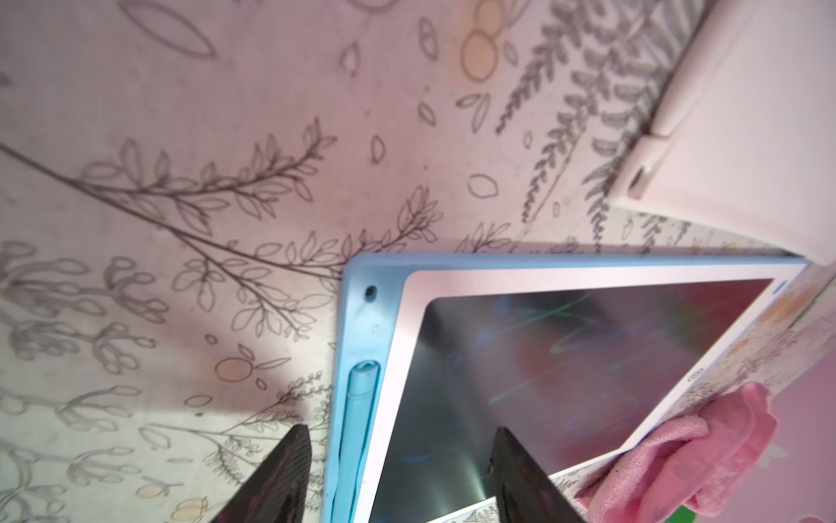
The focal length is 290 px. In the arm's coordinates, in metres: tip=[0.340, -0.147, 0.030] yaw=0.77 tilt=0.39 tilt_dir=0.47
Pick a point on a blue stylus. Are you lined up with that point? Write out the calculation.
Blue stylus: pixel (359, 408)
Where the gripper would land: (395, 399)
Offset right in the image ≈ -0.013 m
Offset up in the image ≈ 0.003 m
Image right, in the arm's axes = (cos(yaw), sin(yaw)) = (cos(0.77), sin(0.77)) = (0.718, 0.696)
Image up, in the arm's axes = (-sin(yaw), cos(yaw)) = (-0.696, 0.718)
Move = offset right · image right + offset up · image up = -0.013 · (0.718, 0.696) + 0.003 · (-0.696, 0.718) = (-0.011, -0.007) m
New position = tip + move = (0.340, -0.147) + (-0.011, -0.007) = (0.329, -0.154) m
Length of the move = √((-0.011)² + (-0.007)²) = 0.013 m
Lined up (within 0.02 m)? 0.013 < 0.02, so yes
